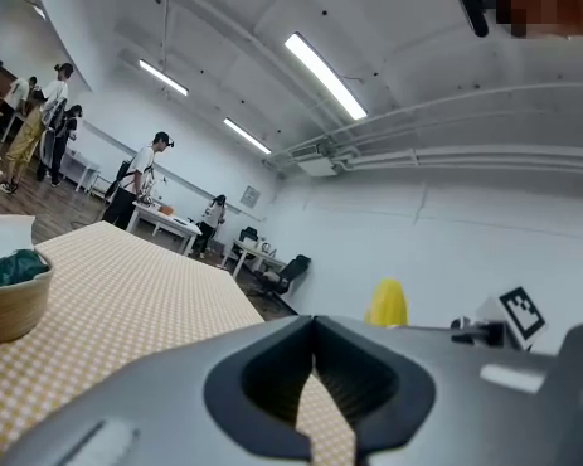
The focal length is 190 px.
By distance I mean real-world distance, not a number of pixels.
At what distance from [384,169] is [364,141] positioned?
1.972 ft

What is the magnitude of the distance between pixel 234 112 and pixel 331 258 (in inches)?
153.17

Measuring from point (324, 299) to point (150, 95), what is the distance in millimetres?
5956

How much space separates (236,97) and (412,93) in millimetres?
3382

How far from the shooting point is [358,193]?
3214 mm

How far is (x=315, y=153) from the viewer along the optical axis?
332.6 centimetres

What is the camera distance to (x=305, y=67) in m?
2.299

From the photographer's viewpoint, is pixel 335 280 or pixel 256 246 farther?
pixel 256 246

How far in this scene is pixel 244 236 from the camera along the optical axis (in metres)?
4.872

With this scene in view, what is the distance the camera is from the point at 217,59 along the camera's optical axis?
8.550ft

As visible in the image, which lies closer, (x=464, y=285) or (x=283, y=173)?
(x=464, y=285)

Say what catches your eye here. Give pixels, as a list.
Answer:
- corn cob [385, 305]

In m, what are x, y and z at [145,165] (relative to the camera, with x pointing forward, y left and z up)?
(1.942, 1.787, 0.785)

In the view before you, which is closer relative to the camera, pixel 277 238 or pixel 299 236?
pixel 299 236

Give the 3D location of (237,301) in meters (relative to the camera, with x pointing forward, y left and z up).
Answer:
(0.821, 0.243, -0.307)

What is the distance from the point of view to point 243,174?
5.130 metres

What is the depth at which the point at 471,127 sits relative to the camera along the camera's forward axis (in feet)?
5.701

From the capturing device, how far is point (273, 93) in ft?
9.952
